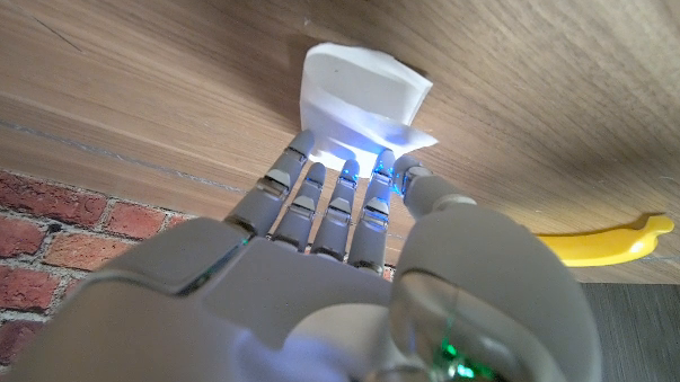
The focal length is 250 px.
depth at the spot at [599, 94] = 12.6 centimetres.
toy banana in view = Yes.
